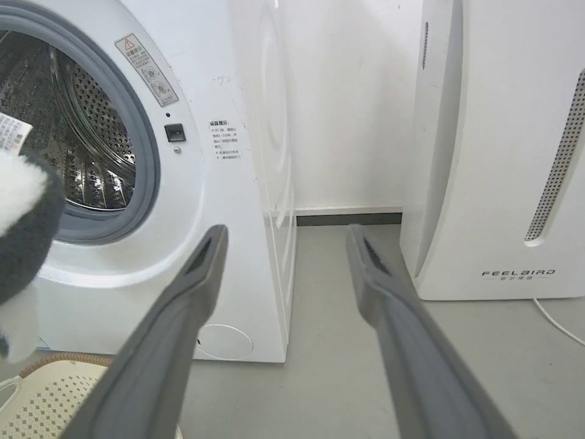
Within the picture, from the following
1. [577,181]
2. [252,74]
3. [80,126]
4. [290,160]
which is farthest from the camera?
[290,160]

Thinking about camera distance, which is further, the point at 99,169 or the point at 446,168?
the point at 99,169

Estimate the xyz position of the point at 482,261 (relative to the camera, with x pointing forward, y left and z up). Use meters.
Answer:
(0.625, -0.391, -0.086)

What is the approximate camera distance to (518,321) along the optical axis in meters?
0.658

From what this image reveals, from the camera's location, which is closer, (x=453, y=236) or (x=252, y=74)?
(x=252, y=74)

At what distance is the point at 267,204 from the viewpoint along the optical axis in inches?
16.95

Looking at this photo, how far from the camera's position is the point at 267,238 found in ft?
1.405

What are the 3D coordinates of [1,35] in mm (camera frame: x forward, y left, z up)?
(378, 404, 257)

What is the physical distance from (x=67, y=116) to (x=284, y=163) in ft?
1.488

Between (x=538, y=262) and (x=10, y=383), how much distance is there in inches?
38.49

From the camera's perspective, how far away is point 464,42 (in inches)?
16.78

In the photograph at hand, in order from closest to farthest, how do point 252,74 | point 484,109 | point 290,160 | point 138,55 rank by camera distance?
point 138,55 < point 252,74 < point 484,109 < point 290,160

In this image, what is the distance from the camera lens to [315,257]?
902 millimetres

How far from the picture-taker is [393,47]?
28.28 inches

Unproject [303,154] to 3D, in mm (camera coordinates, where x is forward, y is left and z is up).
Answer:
(889, -32, 192)

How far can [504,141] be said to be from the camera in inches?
18.86

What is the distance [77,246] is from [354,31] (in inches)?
29.11

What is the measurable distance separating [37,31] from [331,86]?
2.036 feet

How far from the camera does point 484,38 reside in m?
0.410

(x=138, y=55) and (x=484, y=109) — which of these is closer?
(x=138, y=55)

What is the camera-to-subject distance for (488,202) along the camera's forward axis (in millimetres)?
542

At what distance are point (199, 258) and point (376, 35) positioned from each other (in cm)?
79.2

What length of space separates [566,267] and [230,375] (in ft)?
2.376
